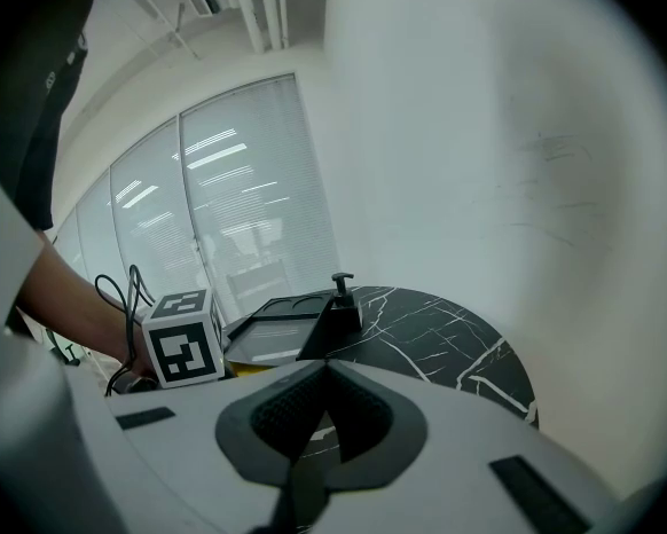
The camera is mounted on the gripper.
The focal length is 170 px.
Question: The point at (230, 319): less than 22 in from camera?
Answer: No

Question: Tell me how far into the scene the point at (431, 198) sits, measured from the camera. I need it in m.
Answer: 0.485 m

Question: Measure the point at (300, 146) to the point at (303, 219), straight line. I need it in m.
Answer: 0.566 m

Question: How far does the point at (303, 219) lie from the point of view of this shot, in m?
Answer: 1.258 m

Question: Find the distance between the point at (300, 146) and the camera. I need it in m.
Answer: 1.148 m

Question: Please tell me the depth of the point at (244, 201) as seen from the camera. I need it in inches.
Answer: 46.8 in

